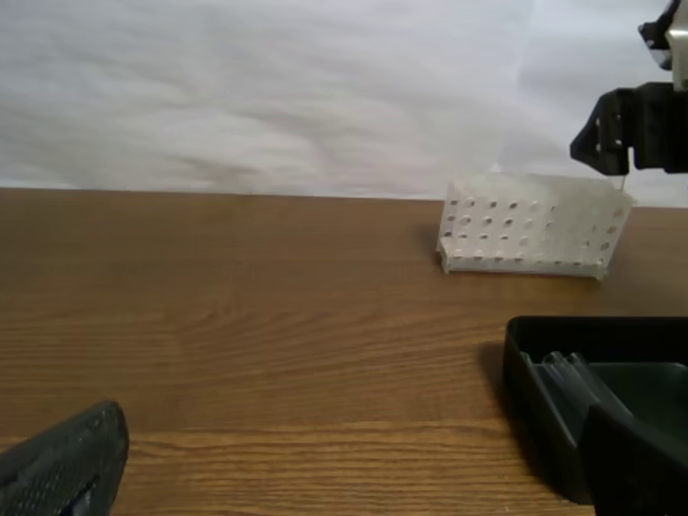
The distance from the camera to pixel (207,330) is 38 cm.
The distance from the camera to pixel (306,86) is 56 cm.
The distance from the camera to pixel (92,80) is 54 cm.
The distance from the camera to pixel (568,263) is 50 cm.
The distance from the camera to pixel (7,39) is 51 cm.
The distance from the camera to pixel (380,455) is 29 cm.
